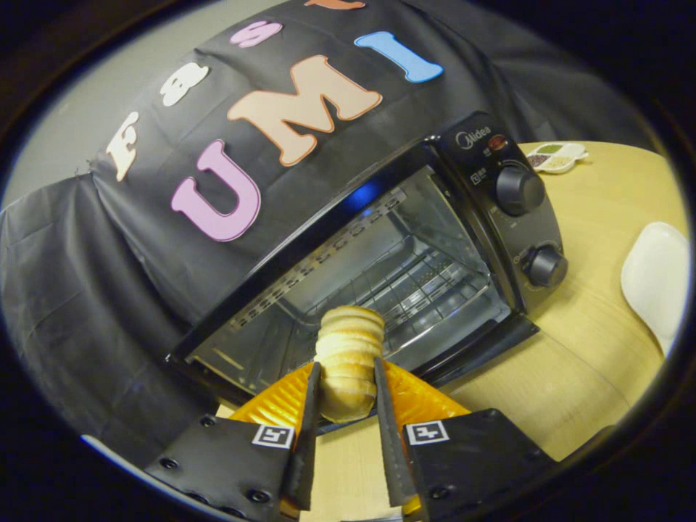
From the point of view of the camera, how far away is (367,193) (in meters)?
0.135

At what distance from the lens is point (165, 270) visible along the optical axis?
708mm

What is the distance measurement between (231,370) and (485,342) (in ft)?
0.770

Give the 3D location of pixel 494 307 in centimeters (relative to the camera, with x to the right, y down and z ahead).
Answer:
(13.7, 4.8, 18.9)

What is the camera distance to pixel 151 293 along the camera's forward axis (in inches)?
26.13

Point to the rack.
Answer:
(418, 283)

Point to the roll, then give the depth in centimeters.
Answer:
(349,355), 13.0 centimeters

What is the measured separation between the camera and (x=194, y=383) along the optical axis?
155mm

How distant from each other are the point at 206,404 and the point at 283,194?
0.854 m

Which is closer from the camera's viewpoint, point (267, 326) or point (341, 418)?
point (341, 418)

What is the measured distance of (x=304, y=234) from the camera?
0.142m

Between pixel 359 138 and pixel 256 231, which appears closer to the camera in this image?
pixel 359 138

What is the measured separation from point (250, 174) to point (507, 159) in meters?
0.632

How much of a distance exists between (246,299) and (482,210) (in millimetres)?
174

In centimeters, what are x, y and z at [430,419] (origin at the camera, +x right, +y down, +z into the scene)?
(3.3, 7.1, 6.9)

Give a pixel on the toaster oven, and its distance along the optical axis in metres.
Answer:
(386, 268), 0.362 metres

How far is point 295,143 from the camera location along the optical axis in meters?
0.550

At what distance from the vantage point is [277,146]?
553 millimetres

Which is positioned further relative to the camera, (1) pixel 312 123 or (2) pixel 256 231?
(2) pixel 256 231

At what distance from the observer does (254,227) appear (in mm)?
645
